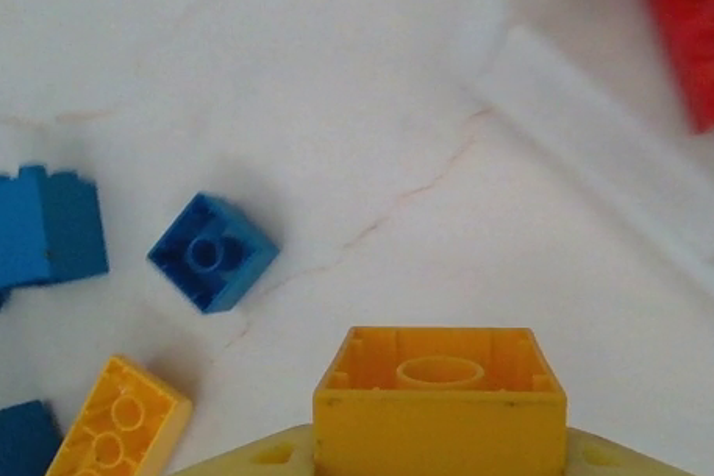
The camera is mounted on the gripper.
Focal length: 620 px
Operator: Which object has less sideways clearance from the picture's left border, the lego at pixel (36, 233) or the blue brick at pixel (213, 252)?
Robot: The lego
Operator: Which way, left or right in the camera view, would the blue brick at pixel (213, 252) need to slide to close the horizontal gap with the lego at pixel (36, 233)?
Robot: Left
